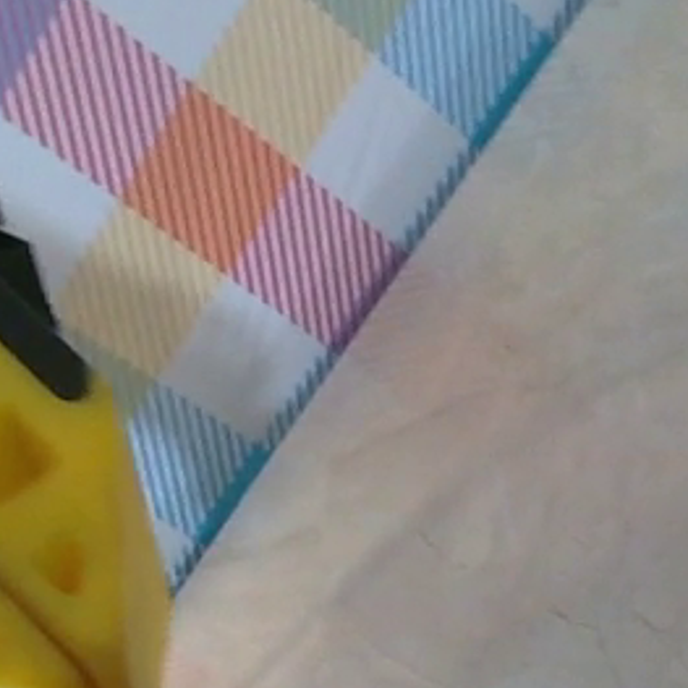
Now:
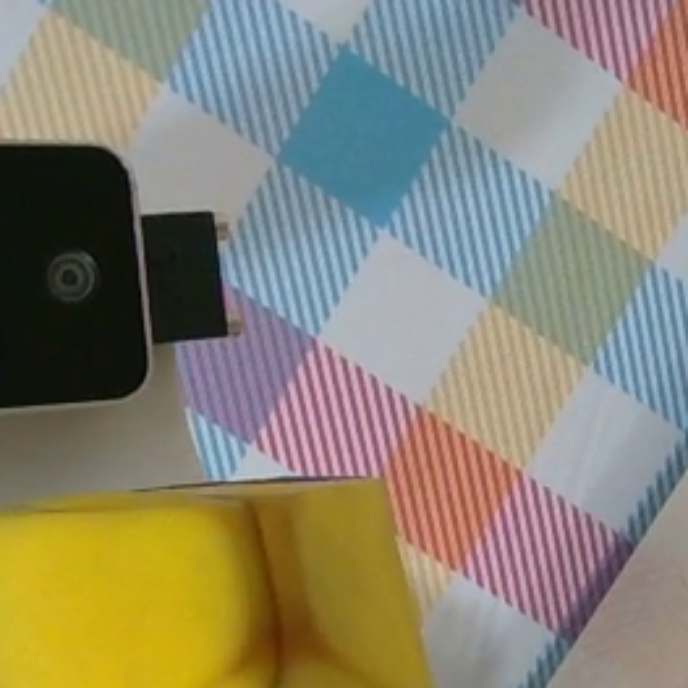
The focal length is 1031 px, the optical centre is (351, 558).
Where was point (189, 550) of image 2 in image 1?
moved
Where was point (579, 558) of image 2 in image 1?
[353, 266]
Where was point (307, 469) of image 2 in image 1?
[61, 145]
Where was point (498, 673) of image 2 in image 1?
[265, 385]
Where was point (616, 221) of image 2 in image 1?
out of view
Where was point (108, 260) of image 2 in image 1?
moved
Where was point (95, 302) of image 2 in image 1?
moved
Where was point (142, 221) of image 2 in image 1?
moved
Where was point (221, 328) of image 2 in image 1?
moved
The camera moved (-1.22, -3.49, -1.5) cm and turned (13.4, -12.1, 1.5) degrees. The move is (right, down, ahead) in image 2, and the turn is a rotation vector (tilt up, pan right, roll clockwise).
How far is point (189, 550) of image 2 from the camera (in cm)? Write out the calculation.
In image 1: it moved, so can't triangulate
Depth ≈ 9.2 cm
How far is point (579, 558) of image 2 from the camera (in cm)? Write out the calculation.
In image 1: (353, 266)
Lens distortion: small
With the camera's turn undone = (353, 266) rotated by (-13.4, 12.1, -1.5) degrees = (566, 509)
Parallax in y = 509 - 558 = -49 px
Pixels from centre = 509 - 558 = -49 px
Depth = (focal length * move down - pixels from centre * move ahead) / parallax = (1031 * (-3.49) - (-49) * (-1.5)) / (-49) = (-3598.19 - 73.5) / (-49) = -3671.69 / (-49) = 74.9 cm
